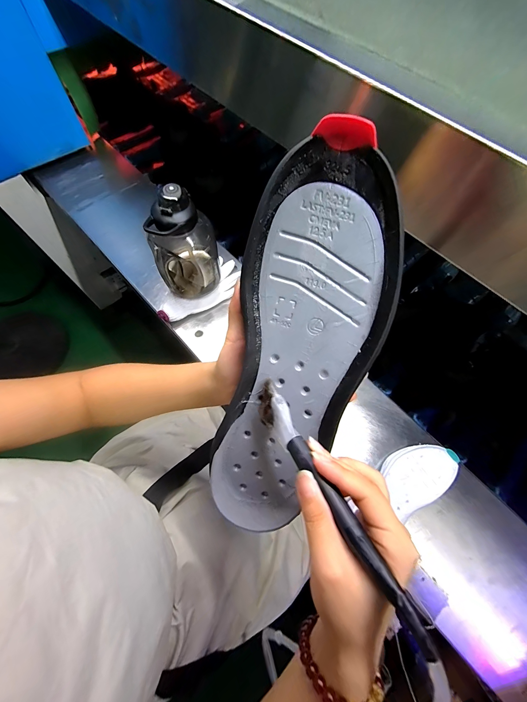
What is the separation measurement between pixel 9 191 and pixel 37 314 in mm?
626

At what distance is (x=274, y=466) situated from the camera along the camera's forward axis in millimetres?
259

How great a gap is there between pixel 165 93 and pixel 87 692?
1.46m

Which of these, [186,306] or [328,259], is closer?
[328,259]

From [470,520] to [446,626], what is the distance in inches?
6.22

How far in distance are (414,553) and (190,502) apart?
28.3 centimetres

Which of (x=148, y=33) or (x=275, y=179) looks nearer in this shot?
(x=275, y=179)

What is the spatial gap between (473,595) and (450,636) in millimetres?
75

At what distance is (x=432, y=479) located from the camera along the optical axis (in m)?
0.46

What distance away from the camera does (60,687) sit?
0.13m

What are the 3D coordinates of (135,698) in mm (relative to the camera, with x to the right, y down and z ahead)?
(-86, 233, 179)

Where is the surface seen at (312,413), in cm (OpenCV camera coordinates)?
(4.4, 5.6, 24.0)

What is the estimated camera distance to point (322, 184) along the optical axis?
0.19 metres

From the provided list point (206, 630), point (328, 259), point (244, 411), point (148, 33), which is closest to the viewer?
point (328, 259)

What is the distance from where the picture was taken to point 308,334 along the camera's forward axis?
0.751ft

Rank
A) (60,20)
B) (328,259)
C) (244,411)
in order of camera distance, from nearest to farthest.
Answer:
(328,259) < (244,411) < (60,20)

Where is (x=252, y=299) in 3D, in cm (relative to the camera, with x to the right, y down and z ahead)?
(-0.9, -4.3, 22.4)

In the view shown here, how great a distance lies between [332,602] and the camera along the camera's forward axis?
155mm

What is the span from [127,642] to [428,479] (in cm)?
47.5

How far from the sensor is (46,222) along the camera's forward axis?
0.87 metres

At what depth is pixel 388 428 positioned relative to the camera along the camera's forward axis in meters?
0.52

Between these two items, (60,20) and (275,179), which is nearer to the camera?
(275,179)

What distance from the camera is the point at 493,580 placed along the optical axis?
1.405 feet
